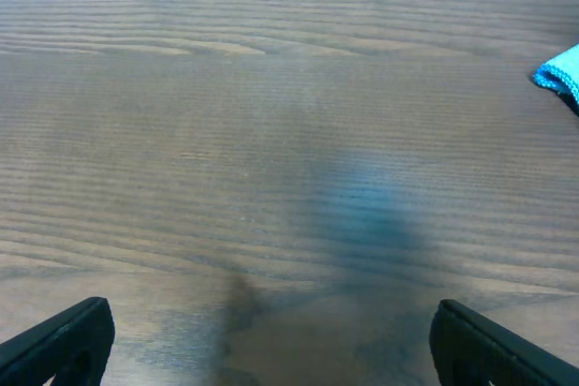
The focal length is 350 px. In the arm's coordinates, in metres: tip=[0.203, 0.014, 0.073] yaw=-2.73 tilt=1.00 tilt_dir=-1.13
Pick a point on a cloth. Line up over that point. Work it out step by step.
Cloth: pixel (574, 74)
Spot straight below the gripper: (274, 353)
Offset right in the image ≈ 0.195 m
Offset up in the image ≈ 0.162 m
Image right, in the arm's axes = (cos(yaw), sin(yaw)) = (cos(-2.73), sin(-2.73)) = (-0.916, -0.400)
Image up, in the arm's axes = (-sin(yaw), cos(yaw)) = (0.400, -0.916)
Move = offset right × image right + offset up × image up = 0.195 × (-0.916, -0.400) + 0.162 × (0.400, -0.916) = (-0.114, -0.226) m
Goal = tip + move = (0.203, 0.014) + (-0.114, -0.226) = (0.089, -0.212) m
Length of the move = √((-0.114)² + (-0.226)²) = 0.253 m
Lined up before moving (within 0.02 m)? 0.253 ≥ 0.02, so no
